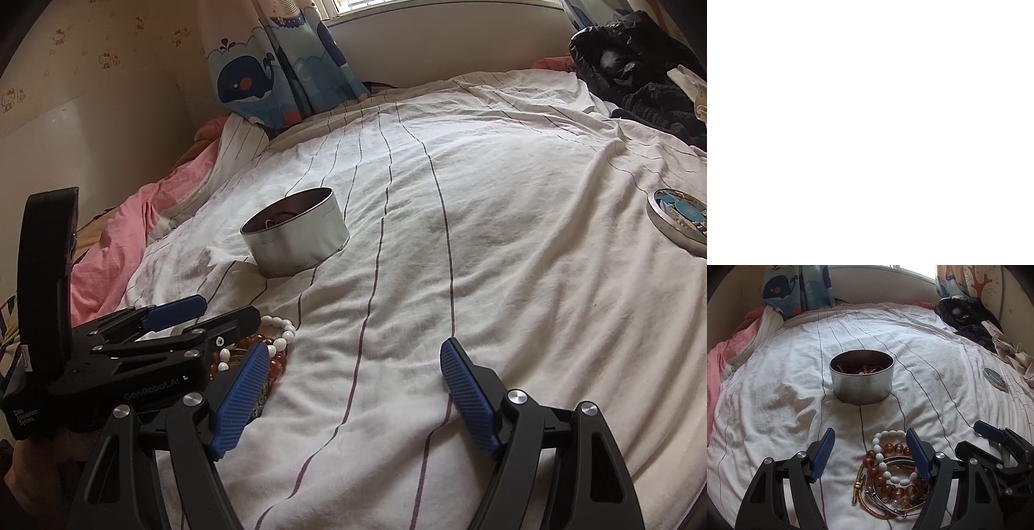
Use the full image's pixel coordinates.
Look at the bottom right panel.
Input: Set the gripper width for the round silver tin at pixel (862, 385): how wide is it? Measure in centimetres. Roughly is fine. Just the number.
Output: 9
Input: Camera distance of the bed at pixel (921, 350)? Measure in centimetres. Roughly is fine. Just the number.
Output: 29
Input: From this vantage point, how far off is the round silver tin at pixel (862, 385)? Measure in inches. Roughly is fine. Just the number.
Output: 6
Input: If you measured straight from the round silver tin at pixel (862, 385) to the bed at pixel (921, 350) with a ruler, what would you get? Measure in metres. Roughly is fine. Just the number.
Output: 0.22
